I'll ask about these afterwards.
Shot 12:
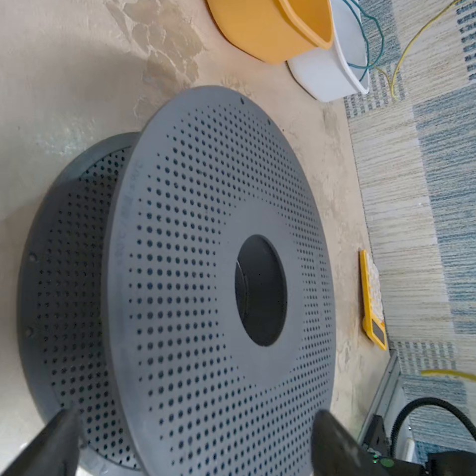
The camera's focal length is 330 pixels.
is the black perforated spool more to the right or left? left
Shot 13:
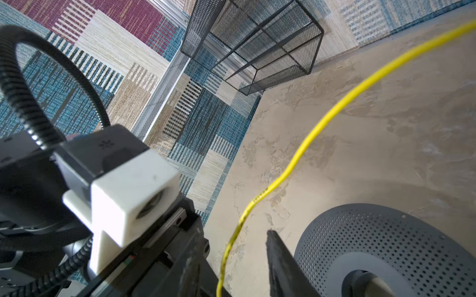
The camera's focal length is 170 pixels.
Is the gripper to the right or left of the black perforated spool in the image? left
